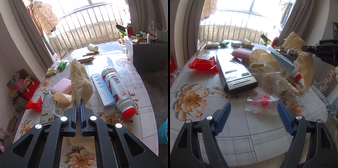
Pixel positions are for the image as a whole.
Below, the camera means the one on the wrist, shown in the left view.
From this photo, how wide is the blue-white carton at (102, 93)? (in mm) Around 34 mm
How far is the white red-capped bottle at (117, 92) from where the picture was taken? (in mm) Around 217 mm
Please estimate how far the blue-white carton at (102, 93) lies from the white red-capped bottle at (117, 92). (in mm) Around 46 mm
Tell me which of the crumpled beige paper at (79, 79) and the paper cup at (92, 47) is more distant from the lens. The paper cup
